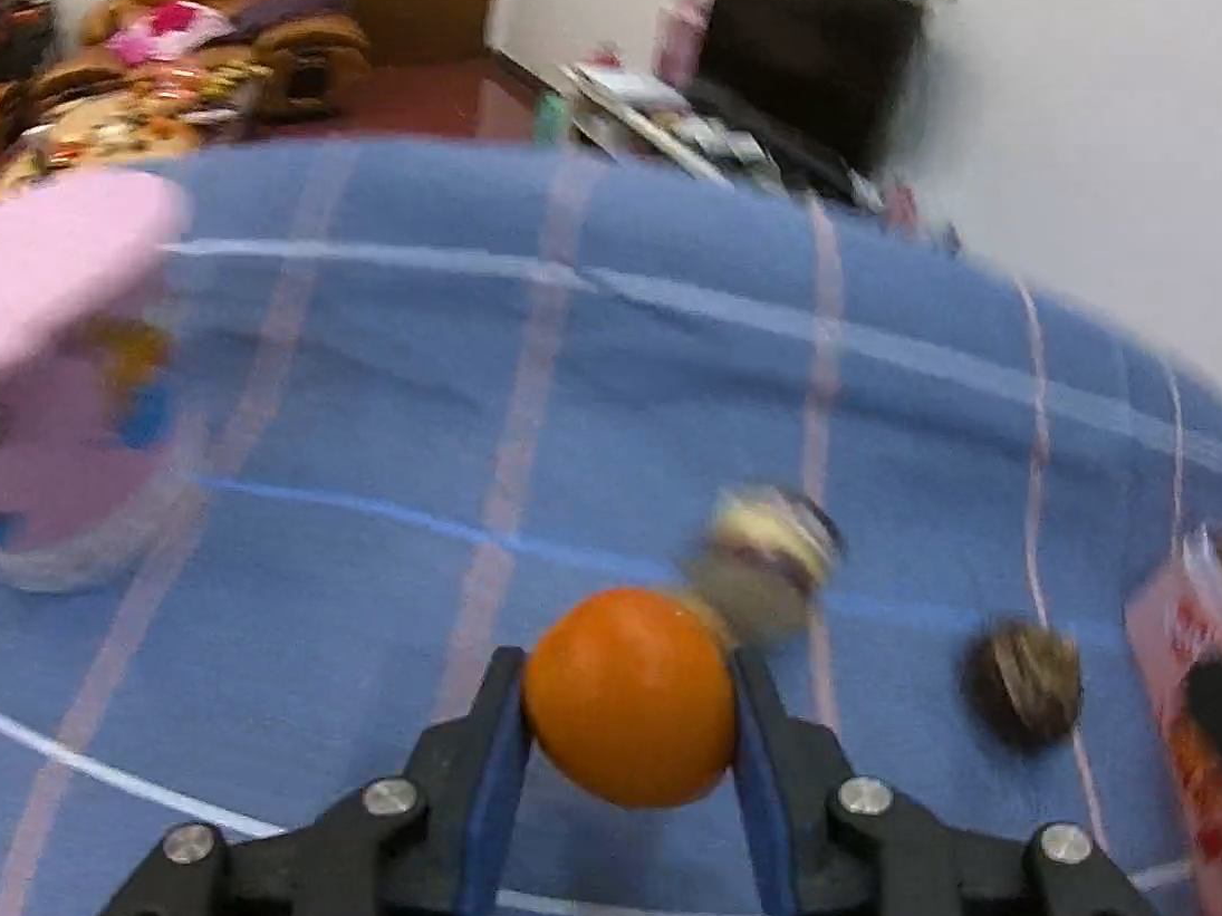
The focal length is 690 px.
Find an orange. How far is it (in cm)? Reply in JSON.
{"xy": [629, 682], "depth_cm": 9.8}
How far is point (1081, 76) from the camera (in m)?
0.905
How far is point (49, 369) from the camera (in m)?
0.102
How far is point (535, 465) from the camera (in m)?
0.205
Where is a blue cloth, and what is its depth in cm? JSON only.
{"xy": [506, 370], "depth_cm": 21.8}
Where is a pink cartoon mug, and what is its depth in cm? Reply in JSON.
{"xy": [59, 355], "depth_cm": 10.3}
